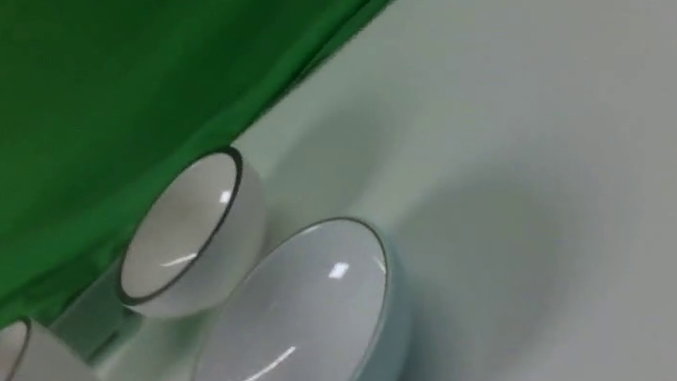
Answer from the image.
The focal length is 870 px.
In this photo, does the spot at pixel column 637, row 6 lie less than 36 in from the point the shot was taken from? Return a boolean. True
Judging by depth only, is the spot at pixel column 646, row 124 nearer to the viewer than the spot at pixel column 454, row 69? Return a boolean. True
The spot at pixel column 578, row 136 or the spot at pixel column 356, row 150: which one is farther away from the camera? The spot at pixel column 356, row 150
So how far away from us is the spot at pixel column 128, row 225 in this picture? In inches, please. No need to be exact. 28 in
